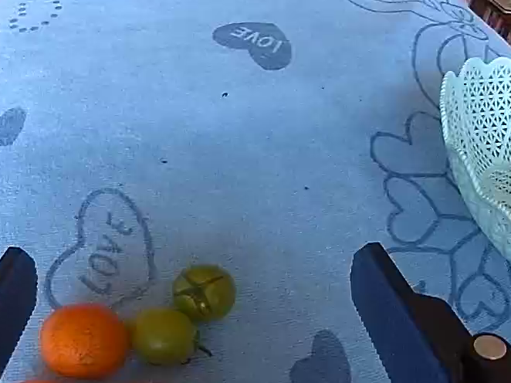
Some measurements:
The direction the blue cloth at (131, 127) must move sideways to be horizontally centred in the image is right.
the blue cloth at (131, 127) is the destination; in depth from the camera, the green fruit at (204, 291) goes farther
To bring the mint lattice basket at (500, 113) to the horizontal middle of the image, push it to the left.
